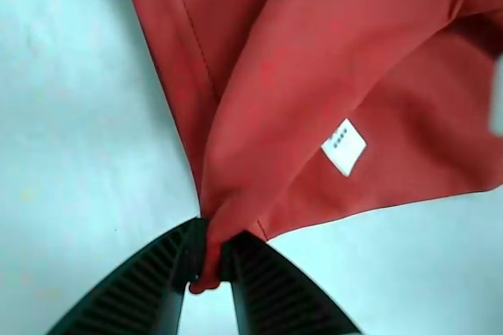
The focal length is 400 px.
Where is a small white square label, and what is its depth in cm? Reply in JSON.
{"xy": [343, 146], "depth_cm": 16.3}
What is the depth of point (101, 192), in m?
0.186
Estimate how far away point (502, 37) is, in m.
0.149
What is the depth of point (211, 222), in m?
0.134
